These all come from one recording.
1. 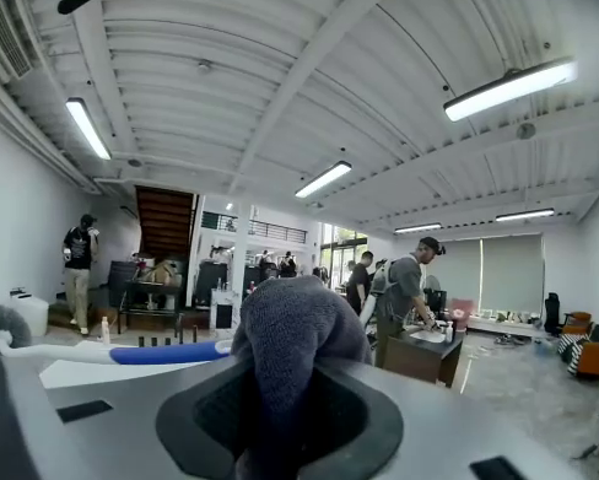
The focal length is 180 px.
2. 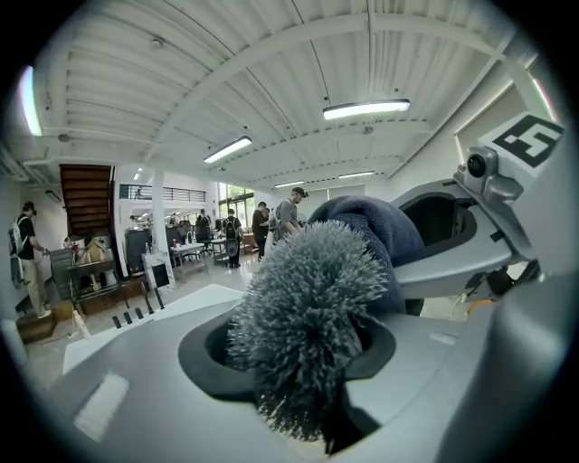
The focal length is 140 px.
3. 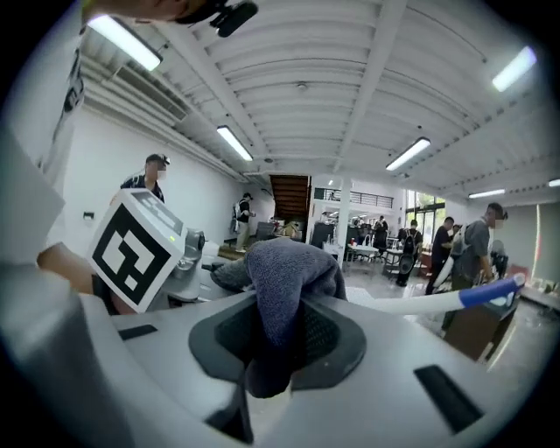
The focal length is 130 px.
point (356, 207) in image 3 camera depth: 15.0 feet
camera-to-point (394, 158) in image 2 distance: 10.2 feet
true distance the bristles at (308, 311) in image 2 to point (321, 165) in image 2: 14.8 feet
